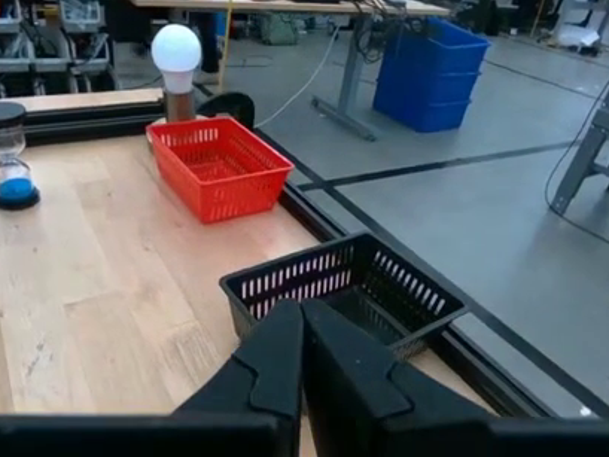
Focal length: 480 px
**Question:** Estimate how far from the lens the surface at column 547, row 160 is. Report lengths in m.
**Answer:** 3.08 m

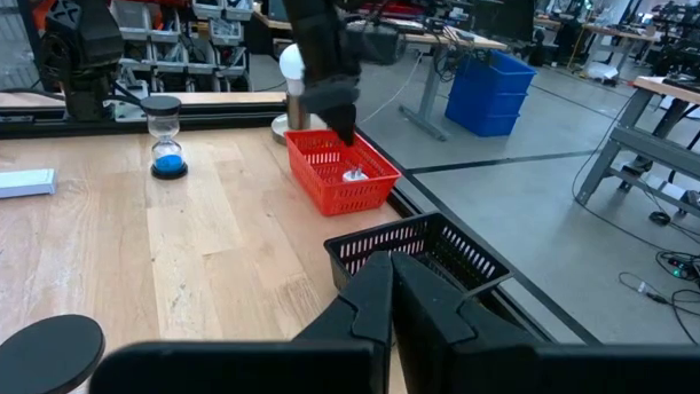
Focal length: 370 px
**Question:** Estimate how far from the lens the surface at column 245, row 53 is. Report lengths in m.
**Answer:** 2.14 m

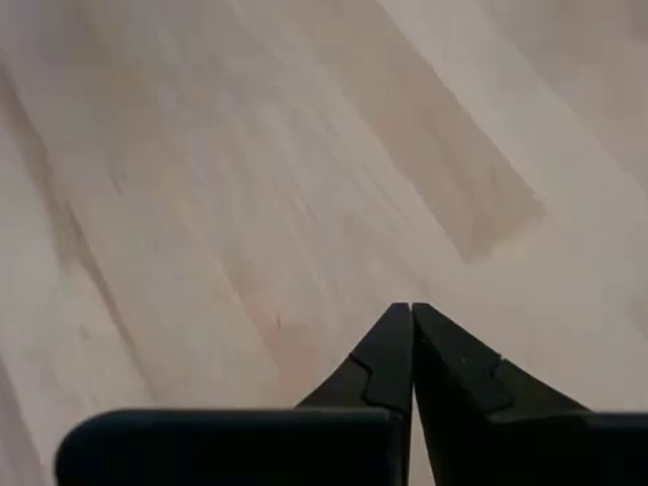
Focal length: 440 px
**Question:** Estimate how far from the lens the surface at column 132, row 46 is. Report lengths in m.
**Answer:** 0.24 m

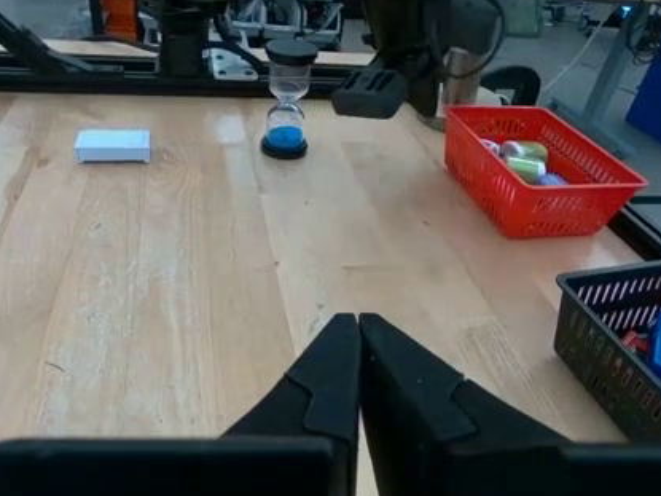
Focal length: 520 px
**Question:** Estimate how far from the lens the surface at column 355, row 224 is. Report lengths in m.
**Answer:** 0.42 m

